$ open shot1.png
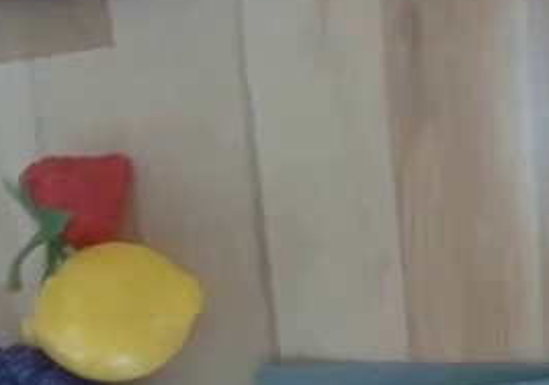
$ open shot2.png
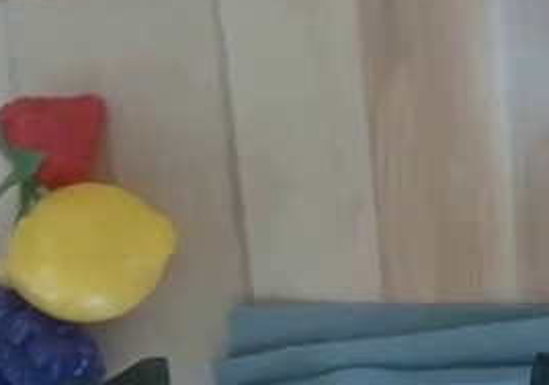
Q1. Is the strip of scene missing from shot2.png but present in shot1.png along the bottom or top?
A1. top

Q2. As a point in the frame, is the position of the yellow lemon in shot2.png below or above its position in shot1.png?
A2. above

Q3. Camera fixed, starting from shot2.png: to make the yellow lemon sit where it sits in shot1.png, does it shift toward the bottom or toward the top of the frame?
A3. toward the bottom

